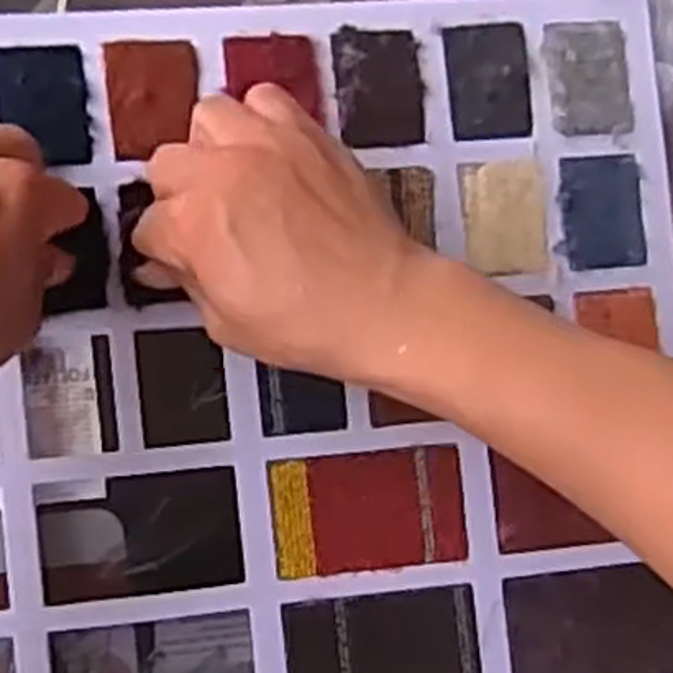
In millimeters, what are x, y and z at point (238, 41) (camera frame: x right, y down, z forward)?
(-45, -134, 528)

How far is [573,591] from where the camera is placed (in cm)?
50.3

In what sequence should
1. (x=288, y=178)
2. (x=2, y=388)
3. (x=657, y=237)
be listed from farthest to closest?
(x=657, y=237) > (x=2, y=388) > (x=288, y=178)

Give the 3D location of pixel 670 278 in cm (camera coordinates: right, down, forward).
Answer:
(16.2, -2.7, 53.8)

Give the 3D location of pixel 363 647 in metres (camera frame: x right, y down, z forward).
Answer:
(0.012, 0.142, 0.492)

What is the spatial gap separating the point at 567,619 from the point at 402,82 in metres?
0.261

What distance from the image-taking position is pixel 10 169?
41.9 centimetres

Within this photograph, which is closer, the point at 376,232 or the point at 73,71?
the point at 376,232

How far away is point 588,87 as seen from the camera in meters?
0.544

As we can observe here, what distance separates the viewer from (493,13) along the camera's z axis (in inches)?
21.55

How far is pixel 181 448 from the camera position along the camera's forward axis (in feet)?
1.650

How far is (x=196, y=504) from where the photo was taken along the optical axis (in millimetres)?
500

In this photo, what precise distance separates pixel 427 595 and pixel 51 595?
170mm

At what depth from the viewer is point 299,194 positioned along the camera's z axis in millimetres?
429

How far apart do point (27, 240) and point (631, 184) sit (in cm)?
28.6

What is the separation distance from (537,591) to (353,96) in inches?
9.63

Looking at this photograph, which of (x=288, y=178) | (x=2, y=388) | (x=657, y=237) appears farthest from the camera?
(x=657, y=237)

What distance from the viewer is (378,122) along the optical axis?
20.82 inches

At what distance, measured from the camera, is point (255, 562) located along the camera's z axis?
49.4cm

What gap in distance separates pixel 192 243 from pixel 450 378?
0.110 metres

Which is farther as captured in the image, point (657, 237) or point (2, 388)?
point (657, 237)

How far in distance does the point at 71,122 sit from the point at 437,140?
0.549 feet
